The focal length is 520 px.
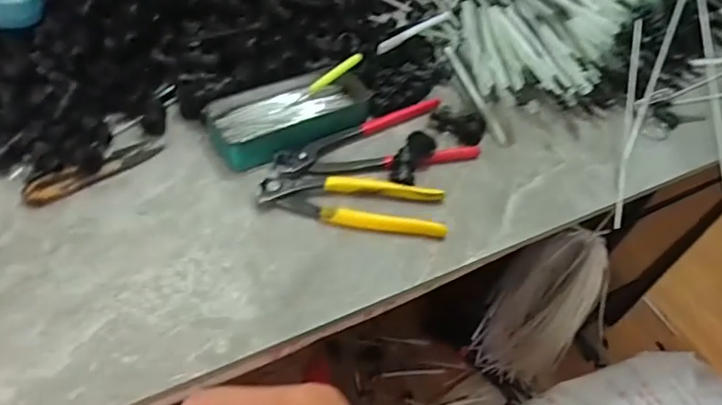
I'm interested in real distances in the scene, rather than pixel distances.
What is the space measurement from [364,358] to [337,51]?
0.86 meters

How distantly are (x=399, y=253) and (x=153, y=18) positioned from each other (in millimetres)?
363

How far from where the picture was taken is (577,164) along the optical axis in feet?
1.74

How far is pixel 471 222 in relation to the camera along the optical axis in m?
0.46

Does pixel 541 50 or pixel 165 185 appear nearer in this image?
pixel 165 185

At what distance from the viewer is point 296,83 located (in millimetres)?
522

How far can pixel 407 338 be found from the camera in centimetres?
122.4

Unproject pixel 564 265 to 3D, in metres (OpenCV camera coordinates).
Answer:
(0.344, 0.107, 0.876)

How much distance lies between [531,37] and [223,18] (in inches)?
13.65

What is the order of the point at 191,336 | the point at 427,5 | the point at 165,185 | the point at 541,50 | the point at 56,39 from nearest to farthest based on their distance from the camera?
the point at 191,336 < the point at 165,185 < the point at 56,39 < the point at 541,50 < the point at 427,5

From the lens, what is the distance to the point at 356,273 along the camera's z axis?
415 mm

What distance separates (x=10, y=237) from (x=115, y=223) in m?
0.08

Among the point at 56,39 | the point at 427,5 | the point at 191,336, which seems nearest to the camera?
the point at 191,336

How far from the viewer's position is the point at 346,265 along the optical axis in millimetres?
420

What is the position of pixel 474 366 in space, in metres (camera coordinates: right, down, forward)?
(0.256, 0.371, 1.171)

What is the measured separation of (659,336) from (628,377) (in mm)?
477

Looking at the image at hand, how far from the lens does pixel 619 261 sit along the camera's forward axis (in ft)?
4.98

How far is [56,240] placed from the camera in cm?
40.9

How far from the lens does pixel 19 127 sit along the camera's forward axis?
462mm

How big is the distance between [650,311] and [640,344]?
93 mm

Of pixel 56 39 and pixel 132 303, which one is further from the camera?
pixel 56 39

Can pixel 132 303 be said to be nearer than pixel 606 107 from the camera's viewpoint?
Yes

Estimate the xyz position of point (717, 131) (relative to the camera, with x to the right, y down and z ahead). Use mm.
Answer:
(358, -72, 521)
